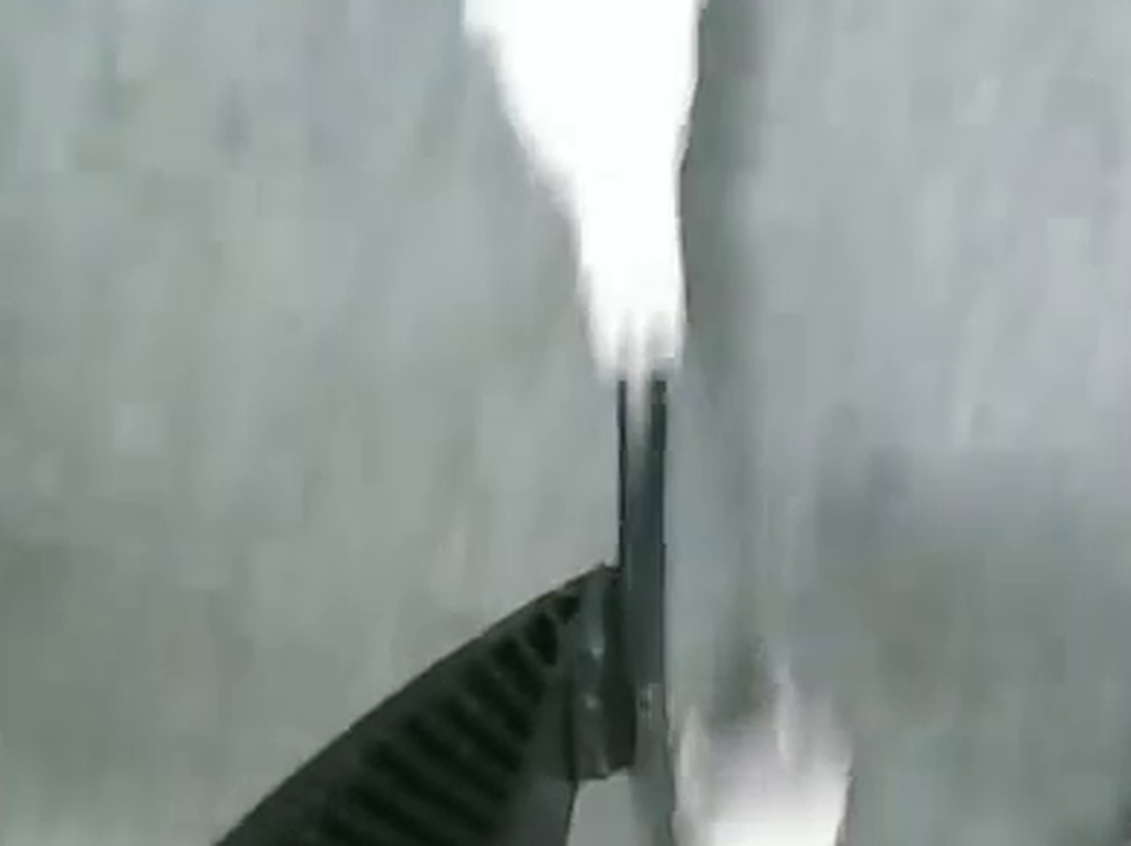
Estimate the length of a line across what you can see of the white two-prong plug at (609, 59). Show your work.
Physical span ≈ 2.3 cm
Opposite edges: (489, 59), (696, 59)
Span in pixels = 696 - 489 = 207 px
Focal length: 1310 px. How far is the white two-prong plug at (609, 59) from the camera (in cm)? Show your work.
Depth = focal length * physical span / span in pixels = 1310 * 2.3 / 207 = 14.6 cm
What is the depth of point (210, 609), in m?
0.172
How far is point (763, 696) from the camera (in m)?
0.181
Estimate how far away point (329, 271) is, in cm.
15.3
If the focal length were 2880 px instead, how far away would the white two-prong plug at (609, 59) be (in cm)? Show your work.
Depth = focal length * physical span / span in pixels = 2880 * 2.3 / 207 = 32.0 cm
